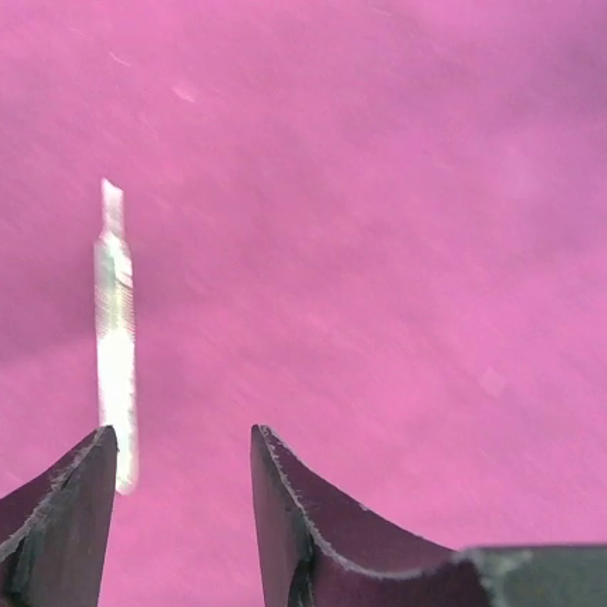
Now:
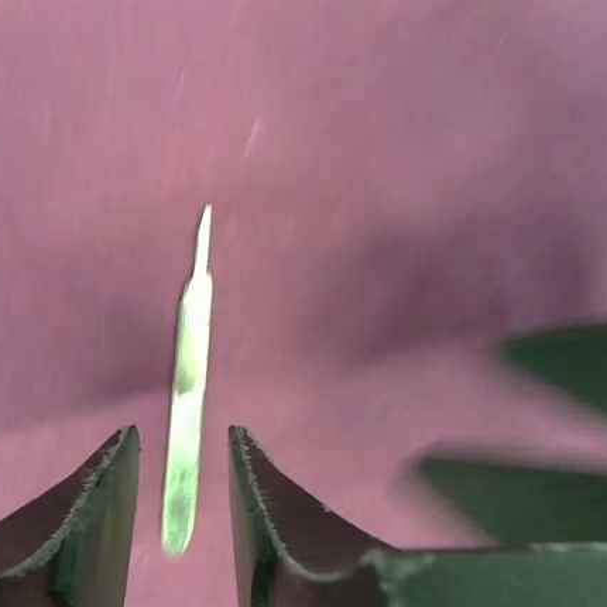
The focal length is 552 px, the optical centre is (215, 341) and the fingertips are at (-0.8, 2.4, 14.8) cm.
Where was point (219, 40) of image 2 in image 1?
[145, 27]
